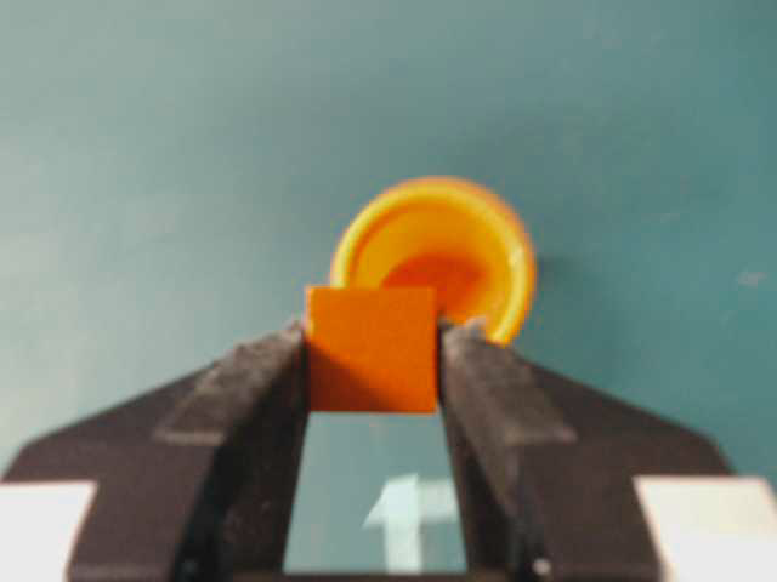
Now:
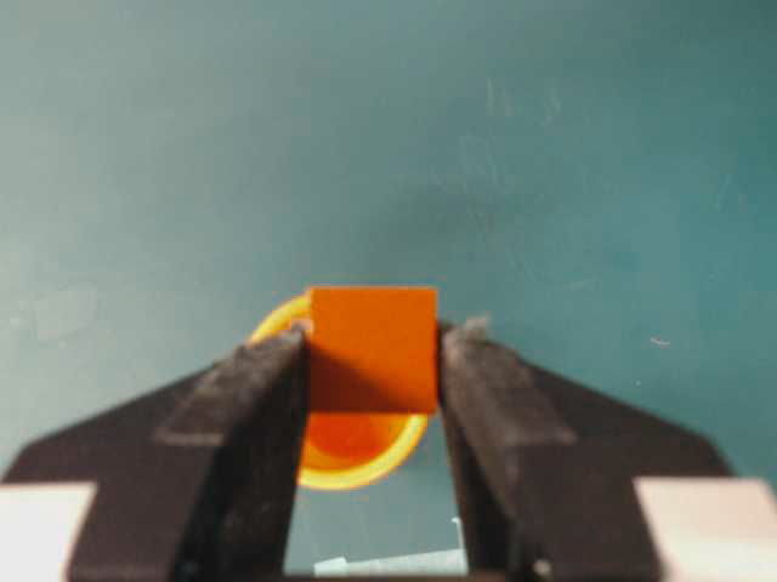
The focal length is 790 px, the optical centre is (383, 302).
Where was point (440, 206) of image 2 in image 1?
[528, 128]
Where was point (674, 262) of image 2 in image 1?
[766, 197]
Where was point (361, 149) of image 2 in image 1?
[452, 68]
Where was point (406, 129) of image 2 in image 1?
[498, 51]
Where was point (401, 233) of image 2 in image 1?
[487, 153]
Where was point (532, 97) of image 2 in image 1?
[628, 27]
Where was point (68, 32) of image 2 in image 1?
out of view
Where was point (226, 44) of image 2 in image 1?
out of view
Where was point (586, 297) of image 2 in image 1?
[674, 227]
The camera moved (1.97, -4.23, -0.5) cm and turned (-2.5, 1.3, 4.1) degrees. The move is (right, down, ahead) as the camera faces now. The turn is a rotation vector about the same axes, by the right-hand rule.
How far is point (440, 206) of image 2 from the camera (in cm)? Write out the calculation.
In image 1: (528, 128)
Lens distortion: small
With the camera's turn undone = (528, 128) rotated by (2.5, -1.3, -4.1) degrees = (497, 83)
Disparity in y = 83 − 206 = -123 px
Pixels from centre = 83 − 302 = -219 px
Depth = (focal length × move down − pixels from centre × move ahead) / disparity = (790 × (-4.23) − (-219) × (-0.5)) / (-123) = (-3341.7 − 109.5) / (-123) = -3451.2 / (-123) = 28.1 cm
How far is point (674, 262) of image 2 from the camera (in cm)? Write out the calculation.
In image 1: (766, 197)
Lens distortion: small
With the camera's turn undone = (766, 197) rotated by (2.5, -1.3, -4.1) degrees = (737, 137)
Disparity in y = 137 − 262 = -125 px
Pixels from centre = 137 − 302 = -165 px
Depth = (focal length × move down − pixels from centre × move ahead) / disparity = (790 × (-4.23) − (-165) × (-0.5)) / (-125) = (-3341.7 − 82.5) / (-125) = -3424.2 / (-125) = 27.4 cm
